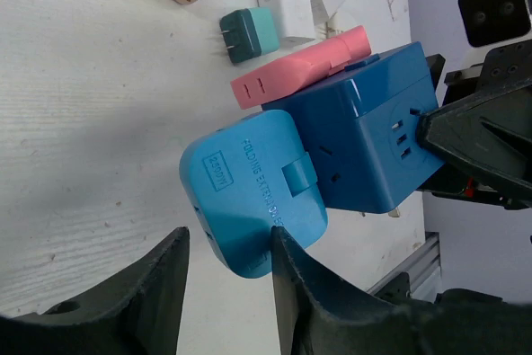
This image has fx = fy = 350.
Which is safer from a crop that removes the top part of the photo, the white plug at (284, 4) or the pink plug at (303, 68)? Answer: the pink plug
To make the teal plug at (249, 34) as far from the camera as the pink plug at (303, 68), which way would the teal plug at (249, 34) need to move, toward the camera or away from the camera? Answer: toward the camera
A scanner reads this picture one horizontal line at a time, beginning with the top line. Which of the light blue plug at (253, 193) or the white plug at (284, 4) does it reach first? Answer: the white plug
